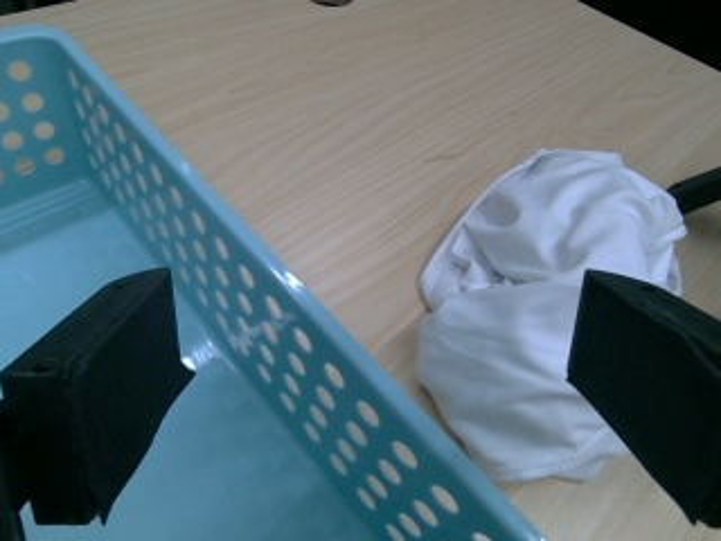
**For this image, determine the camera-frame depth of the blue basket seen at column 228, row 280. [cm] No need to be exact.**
Approximately 18 centimeters

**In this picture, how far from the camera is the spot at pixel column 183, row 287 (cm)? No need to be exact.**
Approximately 23 centimeters

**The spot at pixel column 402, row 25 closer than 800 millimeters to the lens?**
Yes

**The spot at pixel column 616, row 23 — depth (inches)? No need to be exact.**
Approximately 21 inches

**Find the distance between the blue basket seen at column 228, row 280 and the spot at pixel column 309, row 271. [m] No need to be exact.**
Approximately 0.08 meters

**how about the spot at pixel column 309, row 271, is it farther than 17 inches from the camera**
No

